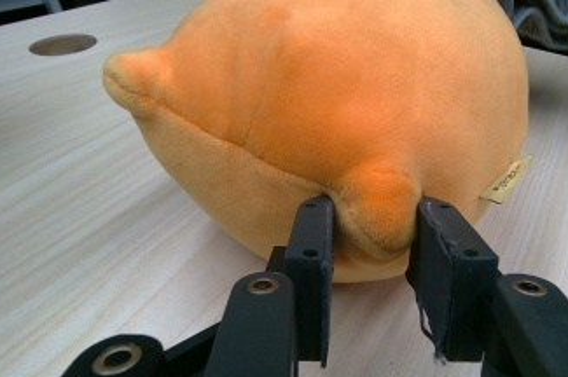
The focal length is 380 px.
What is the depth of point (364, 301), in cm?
14.7
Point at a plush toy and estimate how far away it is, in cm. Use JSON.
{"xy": [301, 100], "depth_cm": 10.5}
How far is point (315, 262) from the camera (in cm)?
7.2
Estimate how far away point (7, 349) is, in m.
0.127
